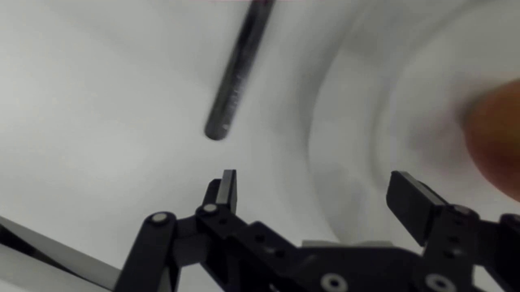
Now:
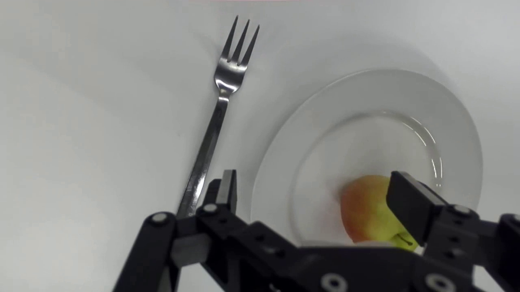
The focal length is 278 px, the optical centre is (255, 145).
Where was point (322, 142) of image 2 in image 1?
[450, 29]
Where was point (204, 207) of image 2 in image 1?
on the gripper
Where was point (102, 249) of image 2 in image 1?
[120, 160]
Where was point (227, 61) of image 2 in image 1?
out of view
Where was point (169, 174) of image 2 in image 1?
[199, 67]
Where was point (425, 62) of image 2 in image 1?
out of view
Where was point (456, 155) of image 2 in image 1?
out of view
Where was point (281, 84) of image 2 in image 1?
out of view
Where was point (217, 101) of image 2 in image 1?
out of view
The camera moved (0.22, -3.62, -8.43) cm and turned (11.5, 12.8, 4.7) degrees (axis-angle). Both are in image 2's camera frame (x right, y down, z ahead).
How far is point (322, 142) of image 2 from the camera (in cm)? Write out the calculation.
Same point in image 1: (450, 29)
Lens distortion: small
Corrected for the turn = (450, 29) rotated by (-11.5, -12.8, -4.7) degrees = (354, 89)
Shift in y = 89 - 142 = -53 px
Pixels from centre = 89 - 145 = -56 px
Depth = (focal length * move down - pixels from centre * move ahead) / shift = (278 * (-3.62) - (-56) * (-8.43)) / (-53) = (-1006.36 - 472.08) / (-53) = -1478.44 / (-53) = 27.9 cm
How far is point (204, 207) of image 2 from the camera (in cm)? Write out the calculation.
Same point in image 1: it moves with the camera, so can't triangulate
Depth by eye: about 11.4 cm
